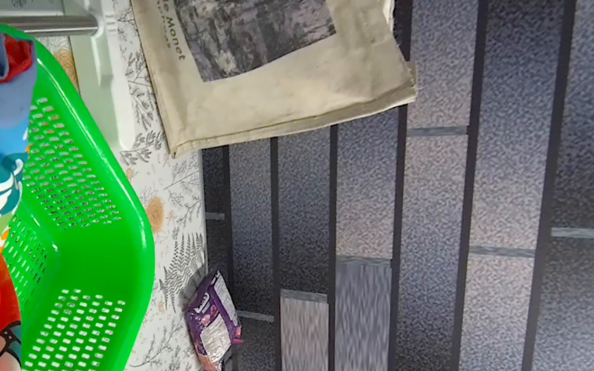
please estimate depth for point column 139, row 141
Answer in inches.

21.9 inches

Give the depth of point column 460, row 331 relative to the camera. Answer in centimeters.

74.9 centimeters

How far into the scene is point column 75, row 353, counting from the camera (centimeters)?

36.2 centimeters

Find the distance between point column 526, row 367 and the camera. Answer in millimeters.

735 millimeters

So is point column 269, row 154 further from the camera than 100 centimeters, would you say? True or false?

false

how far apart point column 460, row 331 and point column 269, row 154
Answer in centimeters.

36.9 centimeters

